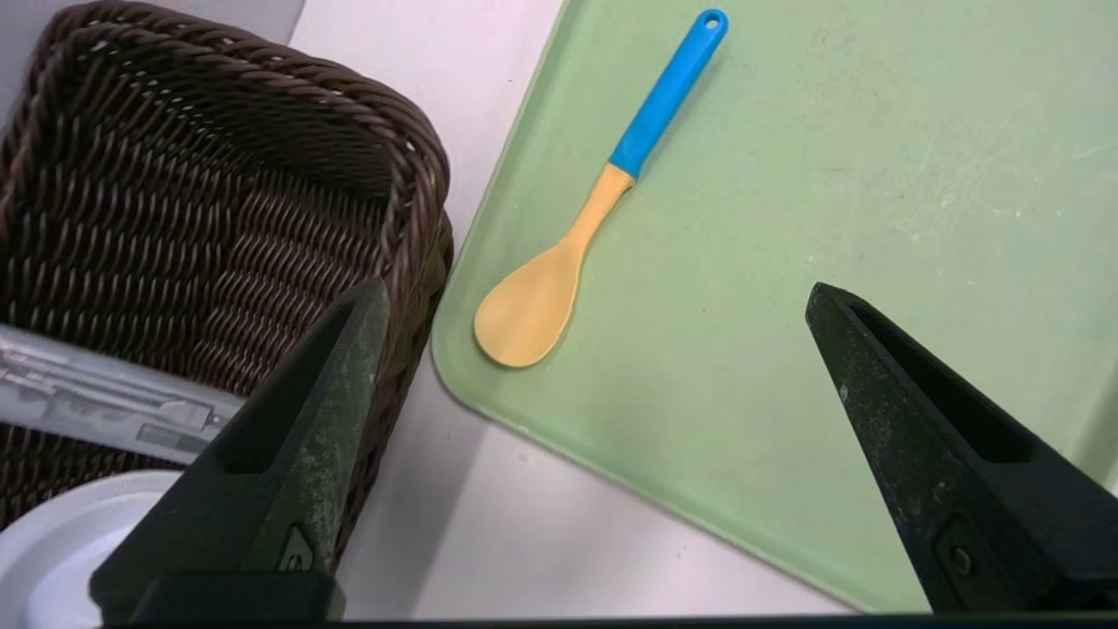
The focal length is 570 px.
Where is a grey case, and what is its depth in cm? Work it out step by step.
Position in the image: (106, 397)
Edges: (98, 443), (122, 362)
Size in the image = √((122 - 98)² + (443 - 362)²) = 84 px
Physical size ≈ 3.7 cm
Depth = focal length · physical size / size in the image = 570 · 3.7 / 84 = 25.1 cm
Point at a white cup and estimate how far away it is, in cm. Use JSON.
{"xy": [52, 541], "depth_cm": 25.1}
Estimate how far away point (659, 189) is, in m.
0.256
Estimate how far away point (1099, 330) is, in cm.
20.4
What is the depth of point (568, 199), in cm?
26.9
